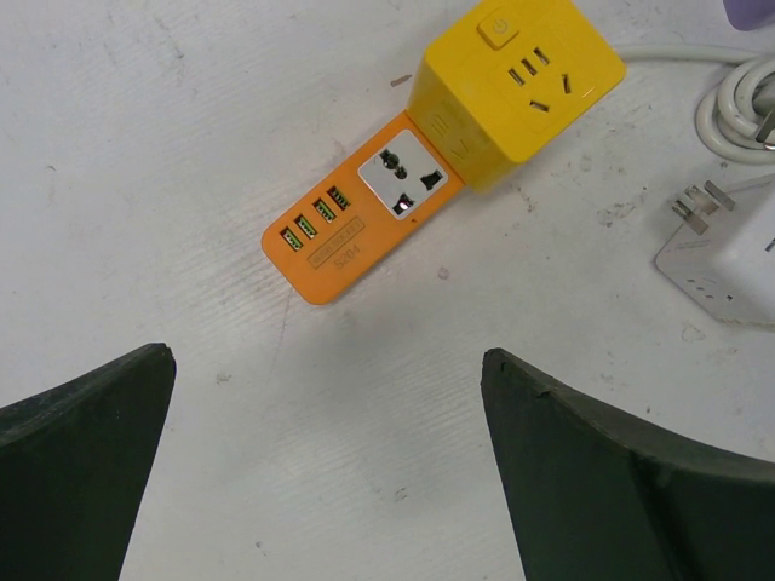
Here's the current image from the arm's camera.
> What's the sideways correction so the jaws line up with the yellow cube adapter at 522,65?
right 2.8 in
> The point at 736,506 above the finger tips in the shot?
no
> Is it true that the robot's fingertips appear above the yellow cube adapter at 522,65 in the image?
no
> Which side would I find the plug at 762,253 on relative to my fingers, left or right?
right
